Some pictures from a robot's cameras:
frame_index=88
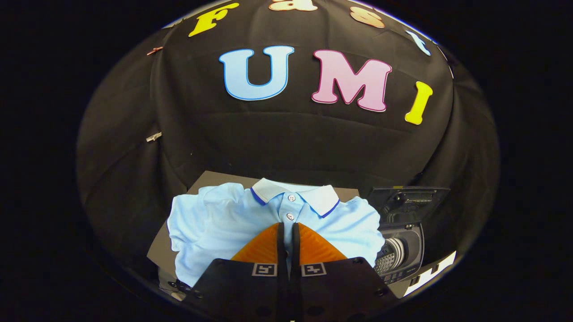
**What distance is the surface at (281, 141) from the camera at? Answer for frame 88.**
around 74.4 centimeters

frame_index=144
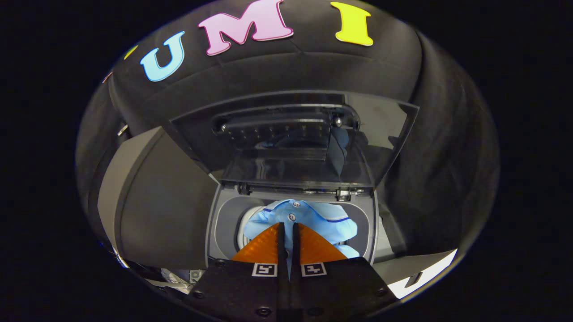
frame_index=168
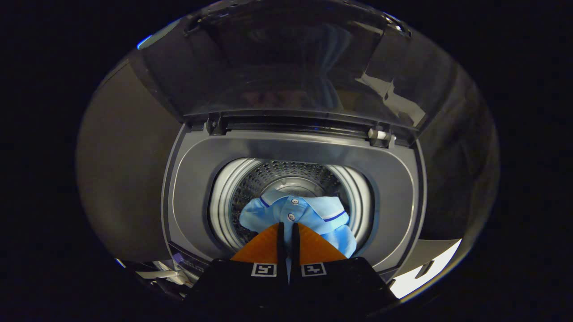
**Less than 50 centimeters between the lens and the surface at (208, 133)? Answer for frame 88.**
no

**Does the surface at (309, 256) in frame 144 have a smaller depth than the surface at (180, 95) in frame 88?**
yes

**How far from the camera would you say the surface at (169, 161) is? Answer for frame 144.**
around 23.4 centimeters

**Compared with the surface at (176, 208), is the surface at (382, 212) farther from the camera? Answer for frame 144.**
yes

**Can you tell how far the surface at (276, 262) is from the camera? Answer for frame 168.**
around 7.1 centimeters

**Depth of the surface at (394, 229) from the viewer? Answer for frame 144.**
around 54.5 centimeters

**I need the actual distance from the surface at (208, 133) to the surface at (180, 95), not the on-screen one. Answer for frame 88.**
around 33.9 centimeters

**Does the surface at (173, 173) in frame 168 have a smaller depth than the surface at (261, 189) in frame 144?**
yes

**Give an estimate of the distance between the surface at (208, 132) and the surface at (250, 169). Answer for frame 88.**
around 37.0 centimeters

